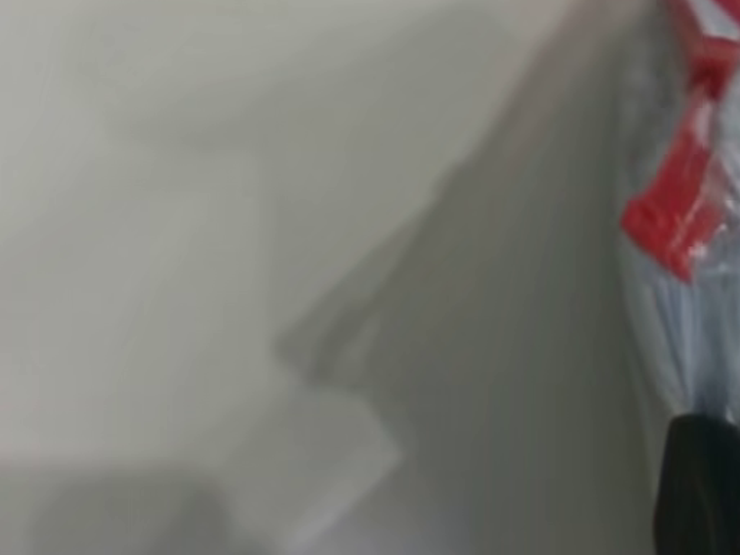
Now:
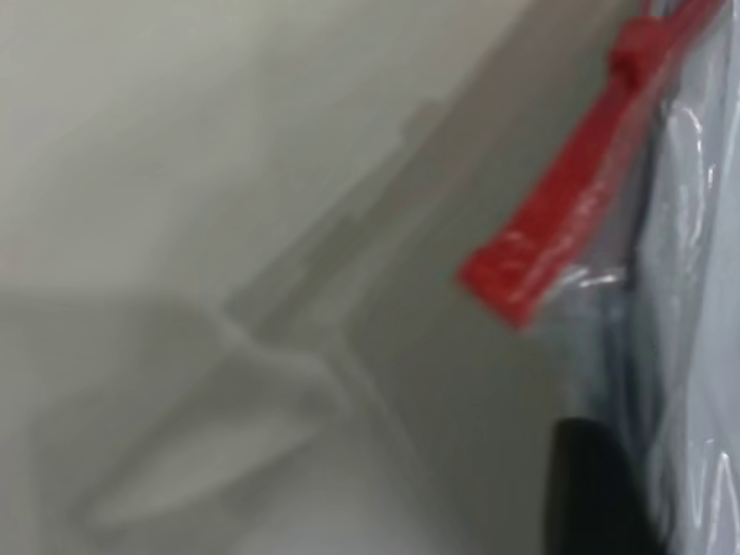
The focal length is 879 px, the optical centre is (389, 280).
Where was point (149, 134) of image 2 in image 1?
[52, 95]
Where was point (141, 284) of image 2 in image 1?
[32, 239]
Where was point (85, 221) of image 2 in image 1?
out of view
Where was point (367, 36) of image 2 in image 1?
[290, 30]
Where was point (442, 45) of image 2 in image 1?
[368, 46]
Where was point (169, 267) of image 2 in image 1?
[63, 225]
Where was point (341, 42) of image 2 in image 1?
[263, 32]
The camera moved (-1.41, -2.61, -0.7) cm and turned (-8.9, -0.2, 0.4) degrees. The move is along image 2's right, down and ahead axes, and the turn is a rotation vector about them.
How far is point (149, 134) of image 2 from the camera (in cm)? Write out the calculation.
Match in image 1: (52, 95)
Lens distortion: small
Without the rotation = (52, 95) rotated by (8.9, 0.2, -0.4) degrees = (38, -51)
Shift in y = -51 - 134 = -185 px
Pixels from centre = -51 - 280 = -331 px
Depth = (focal length × move down - pixels from centre × move ahead) / shift = (879 × (-2.61) - (-331) × (-0.7)) / (-185) = (-2294.19 - 231.7) / (-185) = -2525.89 / (-185) = 13.7 cm
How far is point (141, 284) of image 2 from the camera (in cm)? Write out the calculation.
Match in image 1: (32, 239)
Lens distortion: small
Without the rotation = (32, 239) rotated by (8.9, 0.2, -0.4) degrees = (28, 103)
Shift in y = 103 - 284 = -181 px
Pixels from centre = 103 - 280 = -177 px
Depth = (focal length × move down - pixels from centre × move ahead) / shift = (879 × (-2.61) - (-177) × (-0.7)) / (-181) = (-2294.19 - 123.9) / (-181) = -2418.09 / (-181) = 13.4 cm
